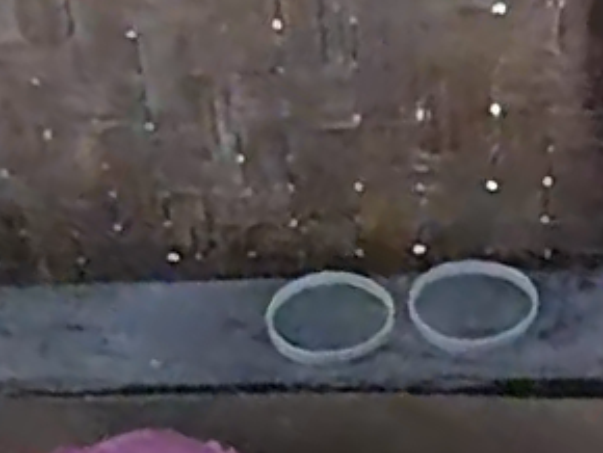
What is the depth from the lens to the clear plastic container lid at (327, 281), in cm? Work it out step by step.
Edge pixels: (264, 317), (395, 317)
Actual size across the view ≈ 9.3 cm
Apparent size = 395 - 264 = 131 px
Focal length ≈ 1160 px
Distance = focal length · actual size / apparent size = 1160 · 9.3 / 131 = 82.4 cm
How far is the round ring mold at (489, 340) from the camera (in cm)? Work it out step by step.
Edge pixels: (407, 306), (539, 306)
Actual size across the view ≈ 9.4 cm
Apparent size = 539 - 407 = 132 px
Distance = focal length · actual size / apparent size = 1160 · 9.4 / 132 = 82.6 cm
